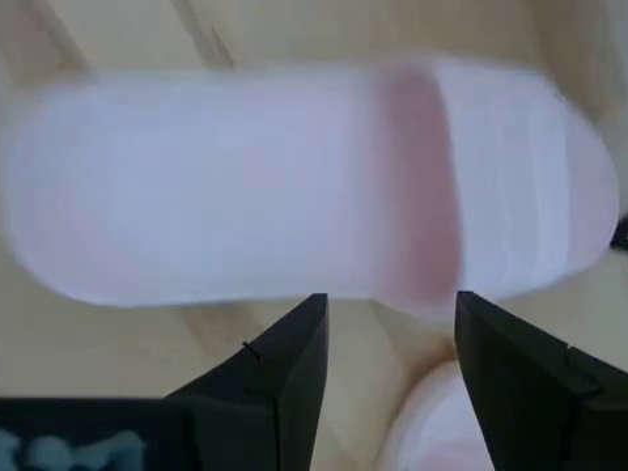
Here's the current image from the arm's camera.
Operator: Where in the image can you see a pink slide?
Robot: [309, 183]
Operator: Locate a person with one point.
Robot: Not found.
